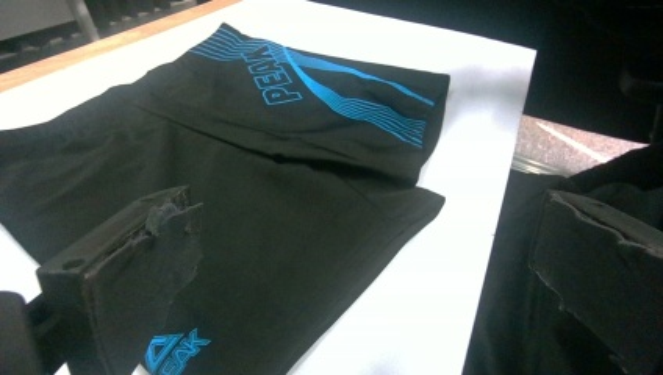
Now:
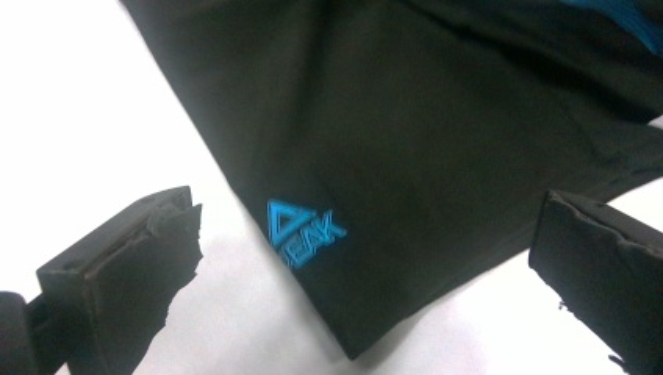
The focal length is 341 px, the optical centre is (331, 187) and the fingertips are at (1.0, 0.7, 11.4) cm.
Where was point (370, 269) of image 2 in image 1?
[232, 362]
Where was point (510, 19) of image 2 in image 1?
[309, 142]
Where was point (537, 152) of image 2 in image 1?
[347, 229]
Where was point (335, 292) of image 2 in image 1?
out of view
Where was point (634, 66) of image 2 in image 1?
[394, 153]
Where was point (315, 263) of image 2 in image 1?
[187, 374]
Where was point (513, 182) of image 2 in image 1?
[334, 256]
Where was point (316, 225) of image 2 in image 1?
[184, 343]
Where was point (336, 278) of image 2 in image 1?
out of view
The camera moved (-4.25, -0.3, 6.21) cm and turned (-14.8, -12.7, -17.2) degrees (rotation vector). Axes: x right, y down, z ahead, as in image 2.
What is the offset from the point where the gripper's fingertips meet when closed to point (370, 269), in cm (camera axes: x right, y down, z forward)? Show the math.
In image 1: (232, 362)
Lens distortion: small
With the camera's turn undone = (232, 362) rotated by (14.8, 12.7, 17.2) degrees = (285, 236)
Parallax in x = 285 - 370 = -85 px
Pixels from centre = 285 - 331 = -46 px
Depth = (focal length * move right - pixels from centre * move ahead) / parallax = (341 * (-4.25) - (-46) * 6.21) / (-85) = (-1449.25 - (-285.66)) / (-85) = -1163.59 / (-85) = 13.7 cm
Right of the camera = (x - centre x) * depth / focal length = (370 - 331) * 13.7 / 341 = 1.6 cm
Down from the camera = (y - centre y) * depth / focal length = (269 - 187) * 13.7 / 341 = 3.3 cm
From the fingertips = (right, down, depth) - fingertips = (1.6, 3.3, 13.7) - (1.0, 0.7, 11.4) = (0.6, 2.6, 2.3) cm
If I closed now, would that point be between the fingertips? no
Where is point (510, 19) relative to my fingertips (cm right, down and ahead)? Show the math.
In image 1: (309, 142)
Lens distortion: small
With the camera's turn undone = (309, 142) rotated by (14.8, 12.7, 17.2) degrees = (415, 53)
Parallax in x = 415 - 510 = -95 px
Pixels from centre = 415 - 331 = 84 px
Depth = (focal length * move right - pixels from centre * move ahead) / parallax = (341 * (-4.25) - 84 * 6.21) / (-95) = (-1449.25 - 521.64) / (-95) = -1970.89 / (-95) = 20.7 cm
Right of the camera ≈ 11.0 cm
Down from the camera ≈ -10.4 cm
From the fingertips = (right, down, depth) - fingertips = (11.0, -10.4, 20.7) - (1.0, 0.7, 11.4) = (10.0, -11.1, 9.3) cm
If I closed now, would that point be between the fingertips? no
